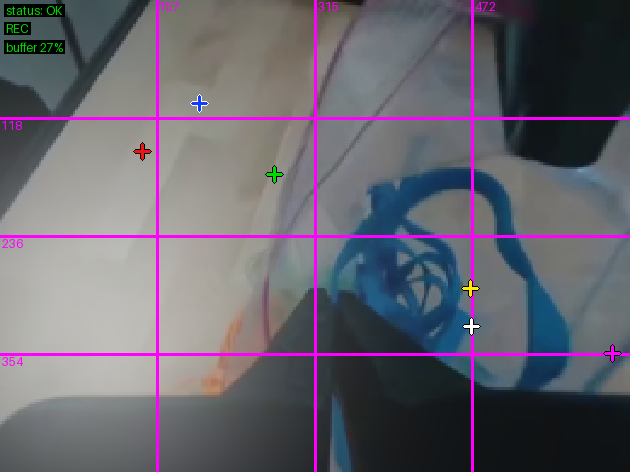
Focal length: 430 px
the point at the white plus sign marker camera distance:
12.5 in
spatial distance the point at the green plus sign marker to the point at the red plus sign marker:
4.9 in
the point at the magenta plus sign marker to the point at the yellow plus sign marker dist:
4.1 in
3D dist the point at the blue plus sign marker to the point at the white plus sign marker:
12.4 in
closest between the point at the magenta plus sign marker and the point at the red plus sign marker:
The point at the magenta plus sign marker
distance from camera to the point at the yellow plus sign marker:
13.1 in
